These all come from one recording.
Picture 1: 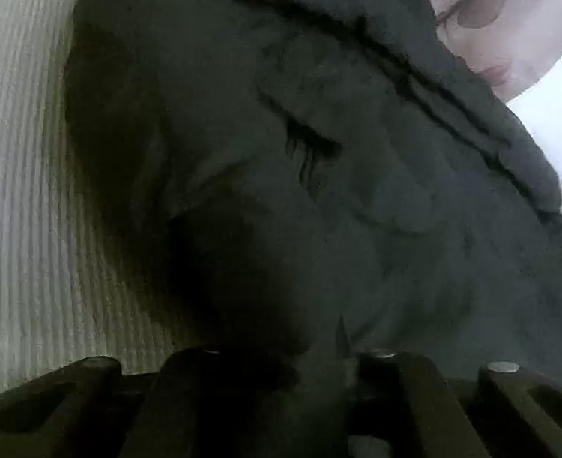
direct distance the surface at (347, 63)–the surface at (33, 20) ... 8.3 in
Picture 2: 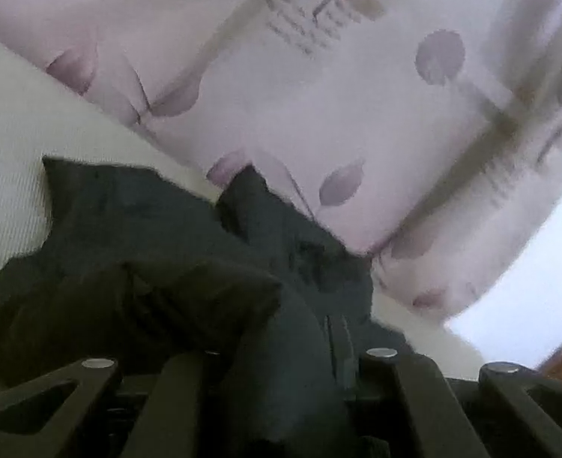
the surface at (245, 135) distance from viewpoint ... 27.8 in
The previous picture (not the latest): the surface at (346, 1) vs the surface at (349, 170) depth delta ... 4.6 in
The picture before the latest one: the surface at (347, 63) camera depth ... 14.0 in
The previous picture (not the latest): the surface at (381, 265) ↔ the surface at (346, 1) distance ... 9.1 in
